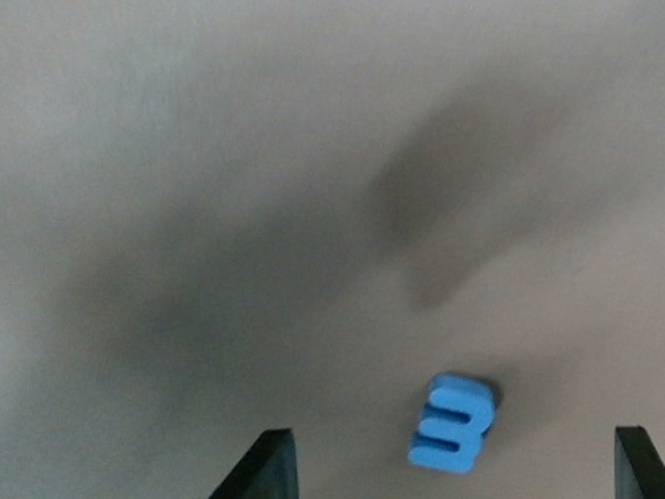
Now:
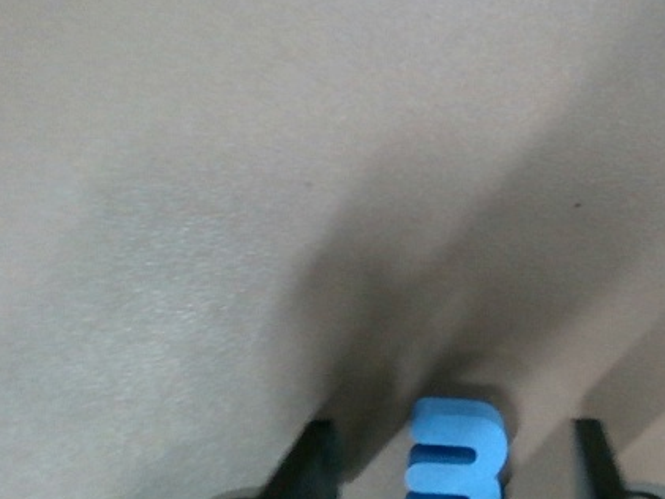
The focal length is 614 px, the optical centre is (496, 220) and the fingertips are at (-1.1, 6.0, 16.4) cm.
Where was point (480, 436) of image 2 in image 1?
[475, 406]
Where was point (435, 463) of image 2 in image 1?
[438, 419]
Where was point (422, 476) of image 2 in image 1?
[428, 426]
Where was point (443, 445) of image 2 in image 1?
[446, 409]
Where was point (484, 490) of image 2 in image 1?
[471, 440]
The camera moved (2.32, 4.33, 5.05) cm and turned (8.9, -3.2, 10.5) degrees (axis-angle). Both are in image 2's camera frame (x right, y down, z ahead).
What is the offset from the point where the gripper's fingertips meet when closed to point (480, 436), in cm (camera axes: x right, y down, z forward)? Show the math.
In image 1: (475, 406)
Lens distortion: small
With the camera's turn undone = (475, 406) rotated by (-8.9, 3.2, -10.5) degrees = (554, 514)
Parallax in y = 514 - 436 = 78 px
Pixels from centre = 514 - 220 = 294 px
Depth = (focal length * move down - pixels from centre * move ahead) / parallax = (614 * 4.33 - 294 * 5.05) / 78 = (2658.62 - 1484.7) / 78 = 1173.92 / 78 = 15.1 cm
Right of the camera = (x - centre x) * depth / focal length = (480 - 496) * 15.1 / 614 = -0.4 cm
Down from the camera = (y - centre y) * depth / focal length = (436 - 220) * 15.1 / 614 = 5.3 cm
Offset = (right, down, depth) - fingertips = (-0.4, 5.3, 15.1) - (-1.1, 6.0, 16.4) = (0.7, -0.7, -1.3) cm
Would closing now pinch that exact spot? yes
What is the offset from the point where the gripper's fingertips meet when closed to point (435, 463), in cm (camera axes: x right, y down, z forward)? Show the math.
In image 1: (438, 419)
Lens distortion: small
With the camera's turn undone = (438, 419) rotated by (-8.9, 3.2, -10.5) degrees = (518, 535)
Parallax in x = 518 - 435 = 83 px
Pixels from centre = 518 - 496 = 22 px
Depth = (focal length * move right - pixels from centre * move ahead) / parallax = (614 * 2.32 - 22 * 5.05) / 83 = (1424.48 - 111.1) / 83 = 1313.38 / 83 = 15.8 cm
Right of the camera = (x - centre x) * depth / focal length = (435 - 496) * 15.8 / 614 = -1.6 cm
Down from the camera = (y - centre y) * depth / focal length = (463 - 220) * 15.8 / 614 = 6.3 cm
Offset = (right, down, depth) - fingertips = (-1.6, 6.3, 15.8) - (-1.1, 6.0, 16.4) = (-0.5, 0.3, -0.6) cm
Would closing now pinch that exact spot? yes
